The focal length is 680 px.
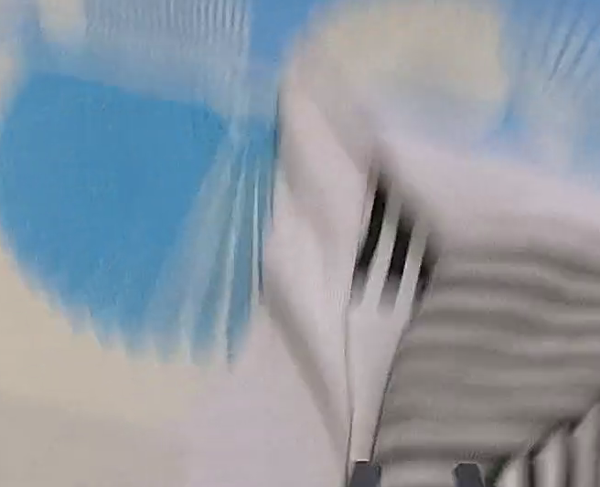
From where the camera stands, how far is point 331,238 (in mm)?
287

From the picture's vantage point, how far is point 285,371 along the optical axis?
268 millimetres

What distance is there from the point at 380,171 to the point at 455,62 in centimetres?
12.2

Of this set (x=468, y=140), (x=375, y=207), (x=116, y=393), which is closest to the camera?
(x=116, y=393)

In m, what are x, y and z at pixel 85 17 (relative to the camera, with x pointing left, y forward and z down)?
(0.126, 0.368, -0.130)

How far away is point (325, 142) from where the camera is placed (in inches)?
12.15

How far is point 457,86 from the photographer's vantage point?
376mm

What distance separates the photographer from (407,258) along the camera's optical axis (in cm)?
28.5

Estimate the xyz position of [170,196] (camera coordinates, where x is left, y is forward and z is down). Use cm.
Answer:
(5.9, 30.8, -2.2)

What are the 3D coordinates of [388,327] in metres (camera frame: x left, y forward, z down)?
(-0.035, 0.270, 0.033)

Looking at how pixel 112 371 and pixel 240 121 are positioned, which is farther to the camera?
pixel 240 121

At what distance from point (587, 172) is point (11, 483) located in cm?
32.2

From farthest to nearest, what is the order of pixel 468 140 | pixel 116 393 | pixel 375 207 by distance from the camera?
pixel 468 140
pixel 375 207
pixel 116 393

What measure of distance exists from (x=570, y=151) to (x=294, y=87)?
156mm

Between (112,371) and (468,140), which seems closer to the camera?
(112,371)

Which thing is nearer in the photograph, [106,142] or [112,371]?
[112,371]

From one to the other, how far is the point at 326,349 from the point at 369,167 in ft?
0.293

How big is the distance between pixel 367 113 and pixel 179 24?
0.397 ft

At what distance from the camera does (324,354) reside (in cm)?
26.5

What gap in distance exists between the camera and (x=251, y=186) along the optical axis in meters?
0.317

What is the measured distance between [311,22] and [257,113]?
8.3 centimetres

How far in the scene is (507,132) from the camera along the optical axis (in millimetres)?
361

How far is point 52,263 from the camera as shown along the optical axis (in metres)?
0.282
